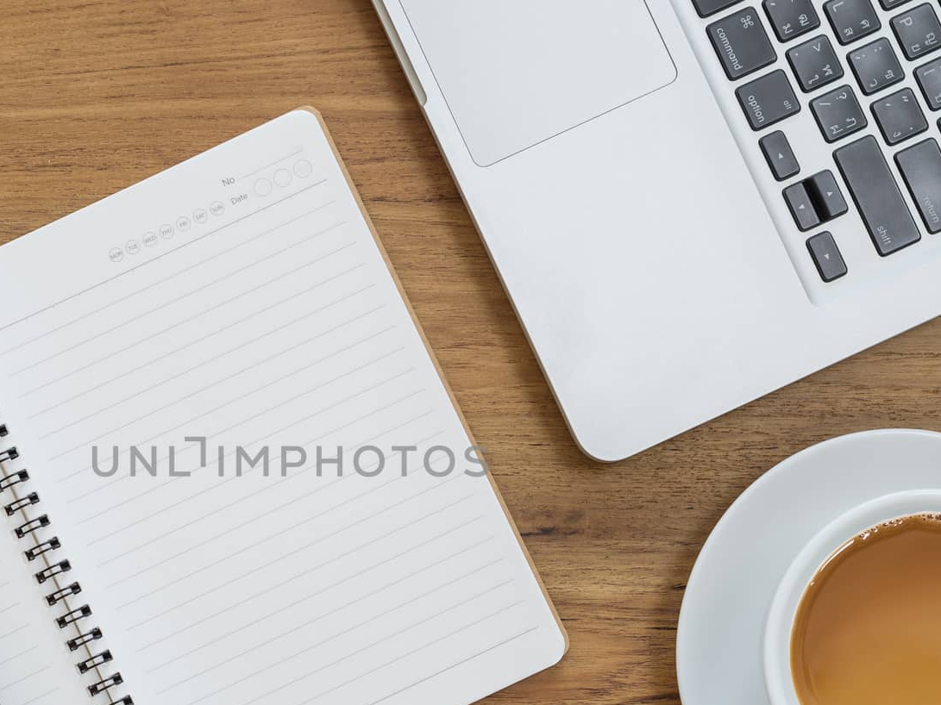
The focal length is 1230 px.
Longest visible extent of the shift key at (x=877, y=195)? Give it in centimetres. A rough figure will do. 4
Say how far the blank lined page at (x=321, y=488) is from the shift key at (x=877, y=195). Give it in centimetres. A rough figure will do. 21
